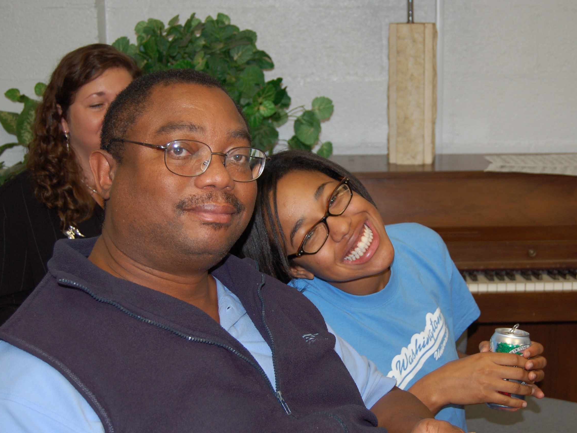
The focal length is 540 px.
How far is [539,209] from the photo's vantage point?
218 centimetres

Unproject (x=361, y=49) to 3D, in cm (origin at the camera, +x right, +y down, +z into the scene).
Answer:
(36, -82, 267)

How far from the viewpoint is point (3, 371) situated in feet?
2.18

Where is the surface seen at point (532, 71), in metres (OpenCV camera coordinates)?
(1.21, -0.72, 2.66)

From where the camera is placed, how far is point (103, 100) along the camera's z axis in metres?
1.74

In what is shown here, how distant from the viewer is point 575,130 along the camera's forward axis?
269cm

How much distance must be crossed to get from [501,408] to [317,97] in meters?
1.62

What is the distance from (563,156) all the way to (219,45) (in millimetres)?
1601

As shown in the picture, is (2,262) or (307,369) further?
(2,262)

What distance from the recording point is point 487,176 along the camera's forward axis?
2.19 metres

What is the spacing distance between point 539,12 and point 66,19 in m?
2.20

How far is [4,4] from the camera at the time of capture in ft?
7.62

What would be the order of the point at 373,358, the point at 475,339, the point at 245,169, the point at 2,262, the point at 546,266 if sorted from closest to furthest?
the point at 245,169
the point at 373,358
the point at 2,262
the point at 546,266
the point at 475,339

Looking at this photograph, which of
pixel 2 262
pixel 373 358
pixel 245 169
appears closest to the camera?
pixel 245 169

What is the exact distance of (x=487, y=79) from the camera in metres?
2.68

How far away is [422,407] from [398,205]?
1.27 meters

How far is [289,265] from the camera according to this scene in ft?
4.36

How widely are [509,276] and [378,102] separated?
1107mm

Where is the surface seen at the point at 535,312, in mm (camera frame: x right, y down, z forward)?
(936, 364, 2033)

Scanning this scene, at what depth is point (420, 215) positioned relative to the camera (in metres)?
2.21

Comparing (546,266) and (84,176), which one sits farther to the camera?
(546,266)

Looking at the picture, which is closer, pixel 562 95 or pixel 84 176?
pixel 84 176

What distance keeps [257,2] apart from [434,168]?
1.19m
